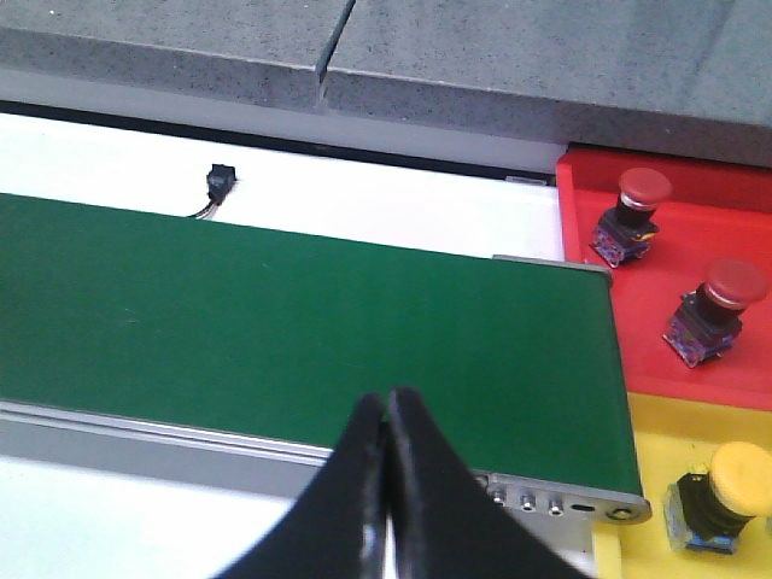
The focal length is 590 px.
Prompt: Reading the picture as a north-up map, is the red button at <642, 183> further south than the yellow button at <741, 467>?
A) no B) yes
Response: A) no

Prompt: Would it be incorrect to say the red button at <642, 183> sits farther from the lens than the yellow button at <741, 467>?
A) no B) yes
Response: A) no

Prompt: If the gripper was sweeping leftward in the camera view to line up with the red button at <642, 183> and stopped now, which describes its error, overshot or stopped short?
A) stopped short B) overshot
Response: B) overshot

Prompt: Swinging the camera left or right: which one points it more at the yellow tray at <679, 433>?
A) left B) right
Response: B) right

Prompt: Suppose a sound pulse were emitted from the camera. Which would it hit sooner, the yellow button at <741, 467> or the red button at <642, 183>?
A) the yellow button B) the red button
Response: A) the yellow button

